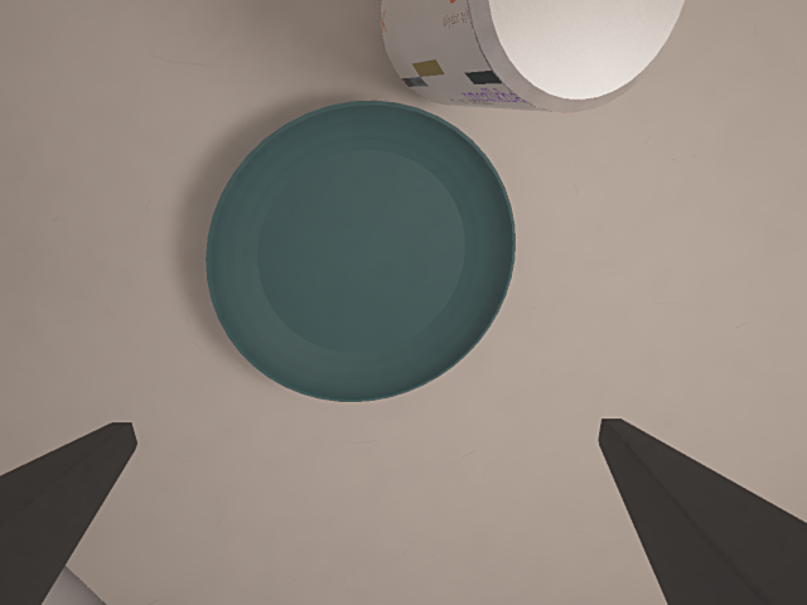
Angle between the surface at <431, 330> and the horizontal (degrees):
24°
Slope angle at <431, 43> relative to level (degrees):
90°
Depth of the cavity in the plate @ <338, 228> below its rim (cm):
1.7 centimeters
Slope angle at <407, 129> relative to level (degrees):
34°
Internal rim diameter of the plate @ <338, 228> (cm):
15.8 centimeters
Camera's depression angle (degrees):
62°
